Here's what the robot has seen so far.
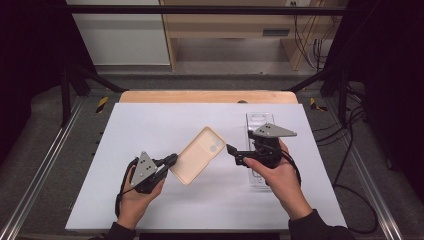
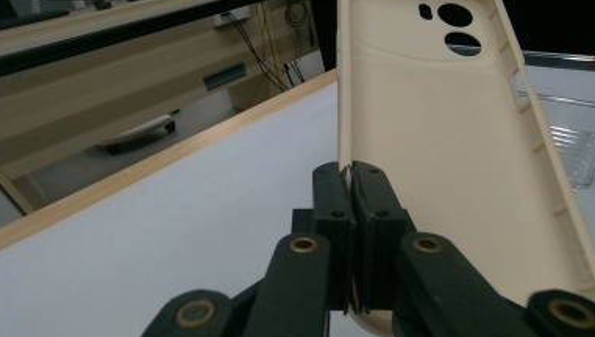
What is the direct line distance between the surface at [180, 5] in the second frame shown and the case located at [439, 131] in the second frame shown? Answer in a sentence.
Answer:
The distance is about 1382mm.
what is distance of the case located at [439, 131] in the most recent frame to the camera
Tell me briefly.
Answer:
Depth: 124mm.
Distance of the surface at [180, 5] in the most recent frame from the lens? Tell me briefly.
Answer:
Somewhere near 1273mm.
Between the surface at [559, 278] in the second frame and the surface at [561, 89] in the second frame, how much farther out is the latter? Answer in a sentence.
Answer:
It's 301mm deeper.
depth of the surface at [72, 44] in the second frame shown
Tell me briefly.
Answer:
Around 913mm.
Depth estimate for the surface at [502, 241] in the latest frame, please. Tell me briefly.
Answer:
Depth: 100mm.
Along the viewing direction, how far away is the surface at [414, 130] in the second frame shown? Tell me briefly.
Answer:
About 124mm.
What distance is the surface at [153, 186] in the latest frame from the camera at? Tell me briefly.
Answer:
389mm or so.
